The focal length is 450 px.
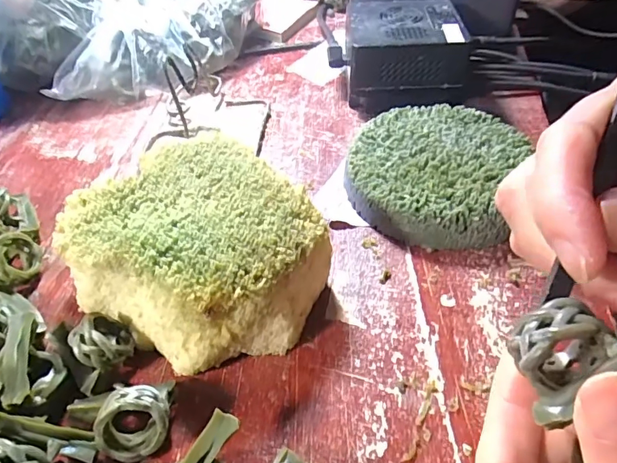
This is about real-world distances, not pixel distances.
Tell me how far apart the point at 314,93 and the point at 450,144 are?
0.429 ft

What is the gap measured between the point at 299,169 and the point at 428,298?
11.7 centimetres

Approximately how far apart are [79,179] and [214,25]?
0.510 ft

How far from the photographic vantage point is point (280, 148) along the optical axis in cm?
29.7

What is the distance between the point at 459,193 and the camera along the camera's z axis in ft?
0.743

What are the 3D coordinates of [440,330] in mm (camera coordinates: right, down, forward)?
(58, 44, 200)

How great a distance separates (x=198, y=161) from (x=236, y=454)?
0.132 m

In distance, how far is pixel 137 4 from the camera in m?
0.343

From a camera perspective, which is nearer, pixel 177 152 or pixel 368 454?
pixel 368 454

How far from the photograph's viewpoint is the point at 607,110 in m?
0.132

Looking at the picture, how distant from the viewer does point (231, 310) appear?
0.574 feet

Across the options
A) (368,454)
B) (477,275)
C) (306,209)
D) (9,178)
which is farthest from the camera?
(9,178)

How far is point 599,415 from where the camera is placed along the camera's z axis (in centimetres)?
9.6

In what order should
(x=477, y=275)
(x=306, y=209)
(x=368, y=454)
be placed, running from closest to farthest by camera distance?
(x=368, y=454) → (x=306, y=209) → (x=477, y=275)

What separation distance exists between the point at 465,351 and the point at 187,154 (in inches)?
6.28

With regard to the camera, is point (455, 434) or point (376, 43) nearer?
point (455, 434)

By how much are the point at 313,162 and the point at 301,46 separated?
0.156 metres

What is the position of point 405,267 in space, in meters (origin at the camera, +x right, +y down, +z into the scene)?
(0.048, 0.018, 0.224)

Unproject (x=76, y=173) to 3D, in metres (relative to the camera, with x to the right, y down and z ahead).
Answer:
(-0.147, -0.037, 0.287)

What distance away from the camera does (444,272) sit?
0.221 m

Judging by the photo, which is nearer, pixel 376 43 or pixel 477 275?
pixel 477 275

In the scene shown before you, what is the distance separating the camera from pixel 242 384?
187 millimetres

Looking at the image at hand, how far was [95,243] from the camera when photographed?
187mm
